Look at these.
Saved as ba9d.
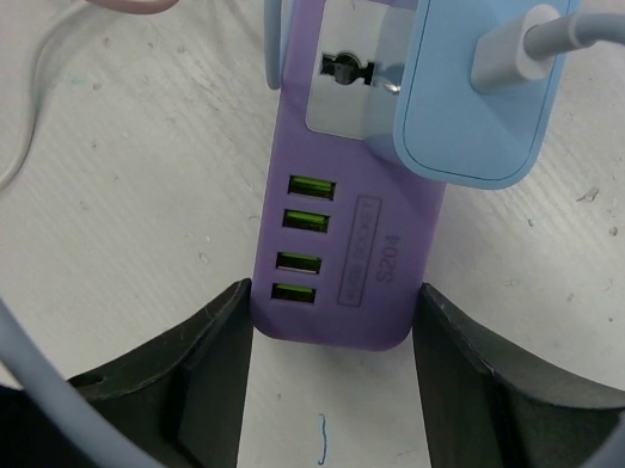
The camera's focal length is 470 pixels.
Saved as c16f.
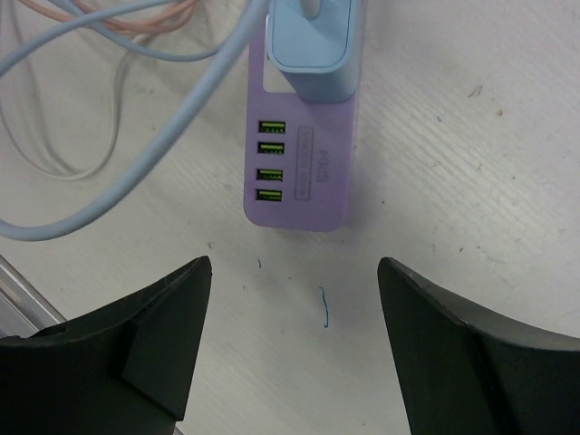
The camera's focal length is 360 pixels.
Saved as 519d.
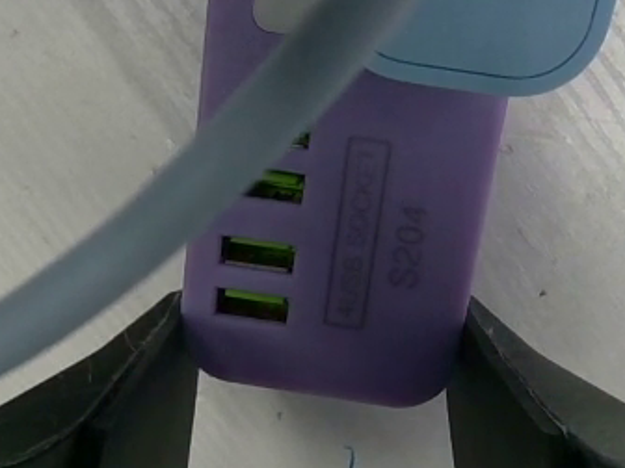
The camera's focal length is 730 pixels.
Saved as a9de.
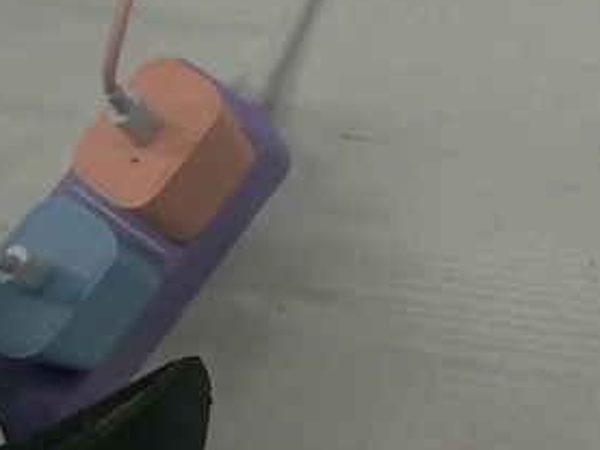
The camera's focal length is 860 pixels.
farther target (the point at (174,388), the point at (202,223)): point at (202,223)
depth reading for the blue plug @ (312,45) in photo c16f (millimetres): 111
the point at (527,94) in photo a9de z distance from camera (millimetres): 302
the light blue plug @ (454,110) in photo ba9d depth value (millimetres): 79
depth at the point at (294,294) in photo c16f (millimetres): 202
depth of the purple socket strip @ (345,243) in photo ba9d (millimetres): 129
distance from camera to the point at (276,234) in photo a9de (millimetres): 306
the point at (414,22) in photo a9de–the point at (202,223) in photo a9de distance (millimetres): 113
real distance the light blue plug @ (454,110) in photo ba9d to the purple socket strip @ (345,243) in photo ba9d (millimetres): 57
